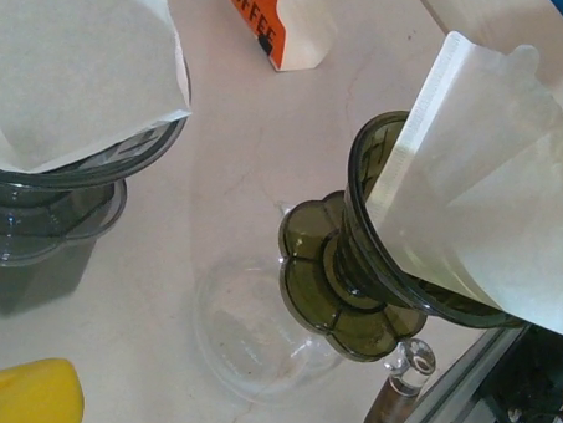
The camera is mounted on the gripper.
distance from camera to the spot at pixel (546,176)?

The distance between the lens and the spot at pixel (546,176) is 18.3 cm.

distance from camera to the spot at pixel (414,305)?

The distance between the lens and the spot at pixel (414,305) is 19.4 cm.

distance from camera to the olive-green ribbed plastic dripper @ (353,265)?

The distance between the lens and the olive-green ribbed plastic dripper @ (353,265) is 22.5 cm.

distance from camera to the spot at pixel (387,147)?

The distance between the lens and the spot at pixel (387,147) is 22.6 cm.

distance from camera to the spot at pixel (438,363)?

The distance between the lens and the spot at pixel (438,363) is 41.3 cm.

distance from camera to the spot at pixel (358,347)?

The distance between the lens and the spot at pixel (358,347) is 24.4 cm.

